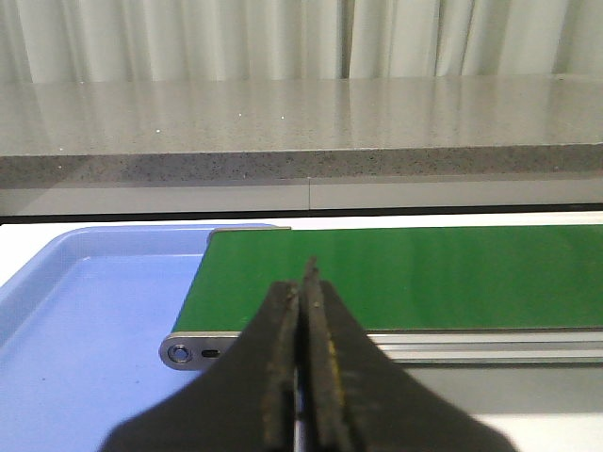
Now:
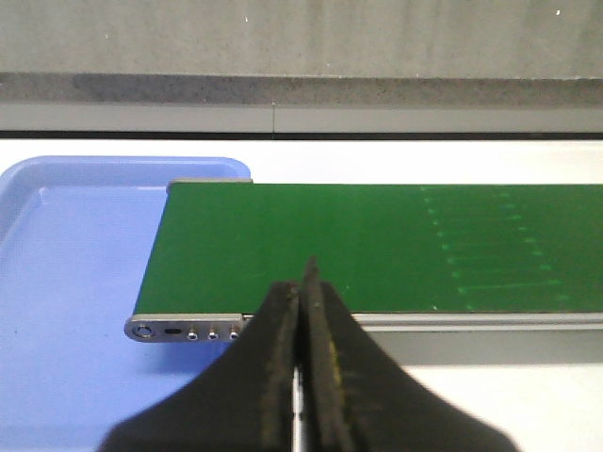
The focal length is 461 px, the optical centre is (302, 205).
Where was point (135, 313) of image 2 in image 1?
[172, 331]
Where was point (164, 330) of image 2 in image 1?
[201, 353]
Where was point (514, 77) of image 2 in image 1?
[543, 144]
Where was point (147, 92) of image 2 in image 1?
[191, 171]
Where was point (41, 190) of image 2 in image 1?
[86, 259]
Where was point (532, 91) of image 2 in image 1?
[564, 158]
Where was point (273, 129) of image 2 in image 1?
[309, 206]
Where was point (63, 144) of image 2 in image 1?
[109, 223]
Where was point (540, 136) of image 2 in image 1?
[580, 205]
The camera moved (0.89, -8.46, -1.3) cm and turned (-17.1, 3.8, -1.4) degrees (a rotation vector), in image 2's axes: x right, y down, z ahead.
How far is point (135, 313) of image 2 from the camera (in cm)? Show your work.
Same point in image 1: (172, 331)
Lens distortion: small
Corrected for the turn = (172, 331) rotated by (17.1, -3.8, 1.4) degrees = (142, 188)
Shift in y = 188 - 313 = -125 px
Pixels from centre = 188 - 205 = -17 px
Depth = (focal length * move down - pixels from centre * move ahead) / shift = (461 * (-8.46) - (-17) * (-1.3)) / (-125) = (-3900.06 - 22.1) / (-125) = -3922.16 / (-125) = 31.4 cm
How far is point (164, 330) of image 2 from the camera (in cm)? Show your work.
Same point in image 1: (201, 353)
Lens distortion: small
Corrected for the turn = (201, 353) rotated by (17.1, -3.8, 1.4) degrees = (172, 209)
Shift in y = 209 - 330 = -121 px
Pixels from centre = 209 - 205 = 4 px
Depth = (focal length * move down - pixels from centre * move ahead) / shift = (461 * (-8.46) - 4 * (-1.3)) / (-121) = (-3900.06 - (-5.2)) / (-121) = -3894.86 / (-121) = 32.2 cm
